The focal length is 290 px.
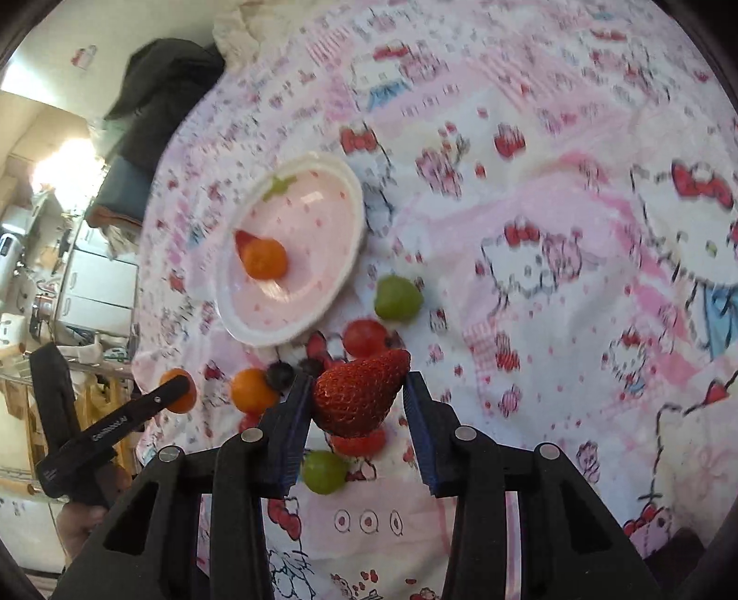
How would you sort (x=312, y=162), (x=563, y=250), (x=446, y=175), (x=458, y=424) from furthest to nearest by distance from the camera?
(x=312, y=162) > (x=446, y=175) > (x=563, y=250) > (x=458, y=424)

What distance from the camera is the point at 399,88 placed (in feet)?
0.775

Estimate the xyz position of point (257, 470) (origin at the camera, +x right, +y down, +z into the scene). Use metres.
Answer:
(-0.029, 0.045, 0.062)

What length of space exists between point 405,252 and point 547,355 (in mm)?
119

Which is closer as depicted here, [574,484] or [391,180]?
[574,484]

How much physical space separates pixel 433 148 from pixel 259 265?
18.7 cm

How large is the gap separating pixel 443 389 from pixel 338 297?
11.1 cm

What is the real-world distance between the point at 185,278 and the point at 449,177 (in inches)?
14.34

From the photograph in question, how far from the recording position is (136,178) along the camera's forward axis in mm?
472

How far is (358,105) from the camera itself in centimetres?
26.0

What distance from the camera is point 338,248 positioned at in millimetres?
251

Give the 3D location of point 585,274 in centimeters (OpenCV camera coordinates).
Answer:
(12.3, -1.5, 12.9)

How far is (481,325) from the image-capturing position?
0.161 m

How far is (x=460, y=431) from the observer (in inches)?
2.97

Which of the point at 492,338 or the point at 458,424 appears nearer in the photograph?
the point at 458,424

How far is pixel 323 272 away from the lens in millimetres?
254

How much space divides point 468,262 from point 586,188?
100 millimetres

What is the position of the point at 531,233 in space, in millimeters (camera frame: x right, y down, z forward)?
(101, -42, 155)

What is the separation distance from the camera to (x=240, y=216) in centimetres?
31.3

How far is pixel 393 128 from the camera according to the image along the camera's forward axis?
22.7cm

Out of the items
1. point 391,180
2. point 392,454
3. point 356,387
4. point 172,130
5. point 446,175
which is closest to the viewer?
point 356,387

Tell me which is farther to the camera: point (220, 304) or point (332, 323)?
point (220, 304)

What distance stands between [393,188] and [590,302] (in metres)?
0.173
